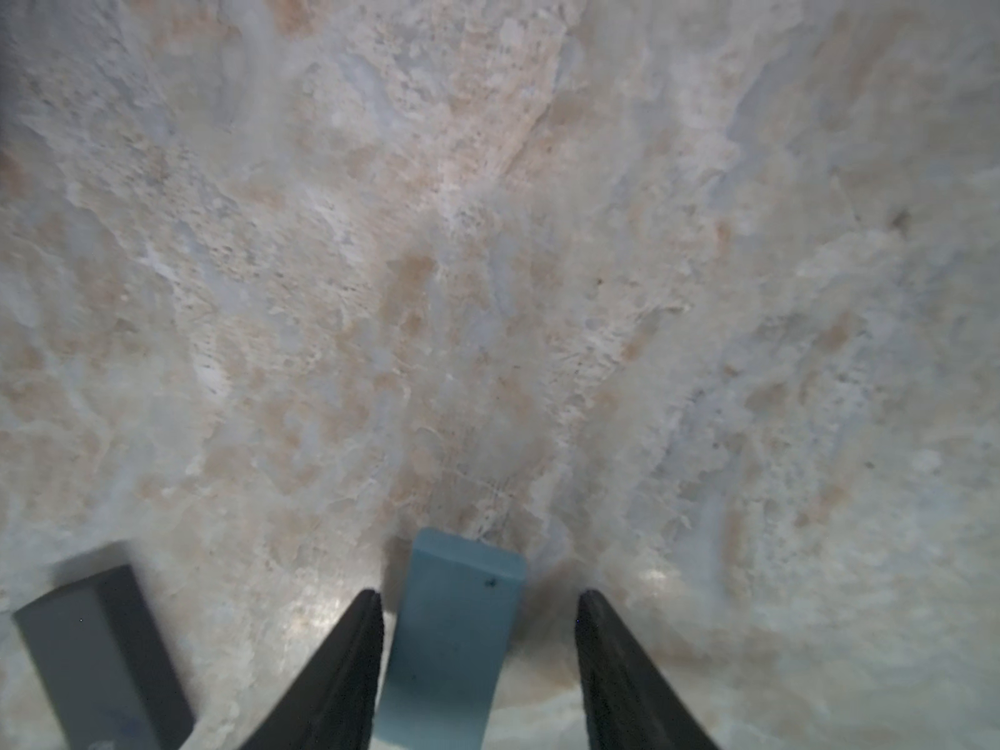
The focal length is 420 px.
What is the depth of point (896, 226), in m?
0.084
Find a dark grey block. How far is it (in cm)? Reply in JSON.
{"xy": [87, 629], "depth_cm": 9.9}
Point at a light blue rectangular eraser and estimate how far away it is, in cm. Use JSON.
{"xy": [466, 579], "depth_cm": 8.8}
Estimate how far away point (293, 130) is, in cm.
9.2
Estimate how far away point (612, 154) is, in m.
0.087
